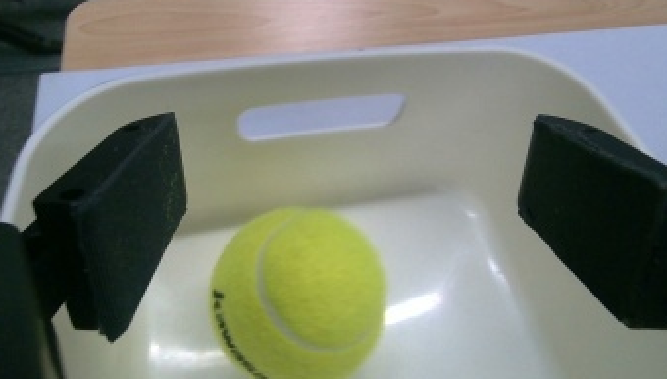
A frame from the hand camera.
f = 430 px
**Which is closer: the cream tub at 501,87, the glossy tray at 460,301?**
cream tub

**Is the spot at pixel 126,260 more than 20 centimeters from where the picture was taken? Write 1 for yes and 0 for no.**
0

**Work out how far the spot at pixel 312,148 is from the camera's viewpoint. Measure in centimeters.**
19.0

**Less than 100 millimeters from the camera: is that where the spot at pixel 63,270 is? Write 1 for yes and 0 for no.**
1

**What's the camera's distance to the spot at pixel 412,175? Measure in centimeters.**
22.7

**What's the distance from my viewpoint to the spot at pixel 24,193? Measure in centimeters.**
11.9

